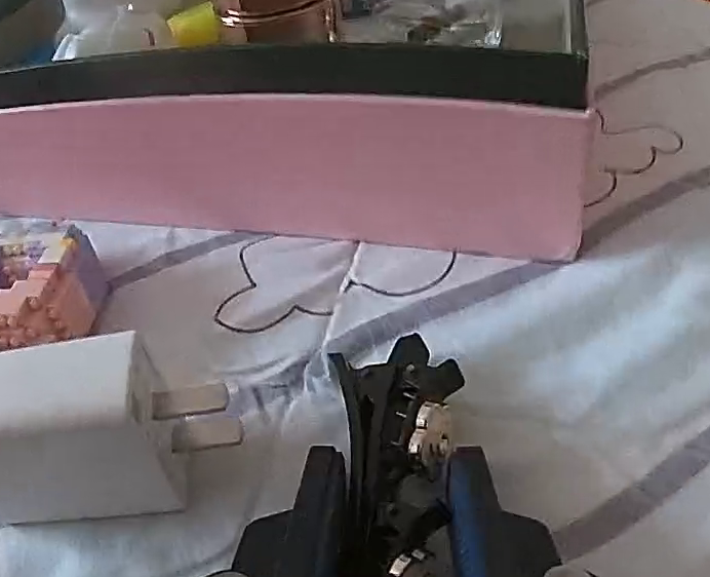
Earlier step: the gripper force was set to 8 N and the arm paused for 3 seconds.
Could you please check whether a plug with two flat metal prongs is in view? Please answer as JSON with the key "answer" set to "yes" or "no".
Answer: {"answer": "yes"}
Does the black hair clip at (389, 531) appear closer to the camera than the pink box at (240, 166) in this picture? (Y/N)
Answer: Y
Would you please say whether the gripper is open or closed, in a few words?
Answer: Partly open, around a black object
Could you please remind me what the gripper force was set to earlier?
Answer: The gripper force was set to 8 N.
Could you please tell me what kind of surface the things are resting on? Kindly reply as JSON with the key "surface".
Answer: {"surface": "pale patterned cloth"}
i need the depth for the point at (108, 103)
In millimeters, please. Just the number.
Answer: 160
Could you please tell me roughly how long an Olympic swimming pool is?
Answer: An Olympic swimming pool is 50 metres long.
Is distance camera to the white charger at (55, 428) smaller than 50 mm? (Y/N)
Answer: N
